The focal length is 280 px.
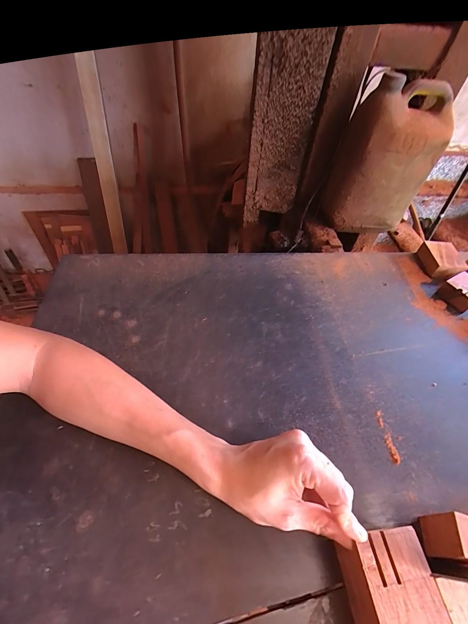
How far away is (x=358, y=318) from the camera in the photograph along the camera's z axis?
453mm

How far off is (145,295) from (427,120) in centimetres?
61.2

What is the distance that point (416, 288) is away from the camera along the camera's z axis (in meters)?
0.503

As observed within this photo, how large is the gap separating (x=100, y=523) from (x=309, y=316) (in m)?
0.364

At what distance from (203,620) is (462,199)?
76.36 inches

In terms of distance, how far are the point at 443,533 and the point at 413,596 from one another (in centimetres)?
6.5

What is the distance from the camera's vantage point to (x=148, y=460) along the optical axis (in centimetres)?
30.7

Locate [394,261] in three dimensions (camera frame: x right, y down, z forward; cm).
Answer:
(31.1, -9.8, 54.2)

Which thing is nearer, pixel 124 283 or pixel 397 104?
pixel 124 283

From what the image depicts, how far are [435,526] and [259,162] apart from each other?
67.5cm

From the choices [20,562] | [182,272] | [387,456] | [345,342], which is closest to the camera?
[20,562]

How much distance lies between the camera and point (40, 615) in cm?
23.2

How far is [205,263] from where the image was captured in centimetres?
50.2

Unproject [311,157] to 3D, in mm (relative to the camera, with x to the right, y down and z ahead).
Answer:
(180, -356, 646)

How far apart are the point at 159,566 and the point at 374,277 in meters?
0.513

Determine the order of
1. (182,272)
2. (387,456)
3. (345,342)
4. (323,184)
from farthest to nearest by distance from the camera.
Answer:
(323,184), (182,272), (345,342), (387,456)

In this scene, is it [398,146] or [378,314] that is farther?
[398,146]

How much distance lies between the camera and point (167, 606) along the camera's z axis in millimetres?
241

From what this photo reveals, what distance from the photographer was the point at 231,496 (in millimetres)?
247

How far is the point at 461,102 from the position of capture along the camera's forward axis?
1.146 metres

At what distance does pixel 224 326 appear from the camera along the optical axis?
0.422m

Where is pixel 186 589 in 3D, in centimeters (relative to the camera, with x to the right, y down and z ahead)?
(-4.2, 24.6, 24.8)
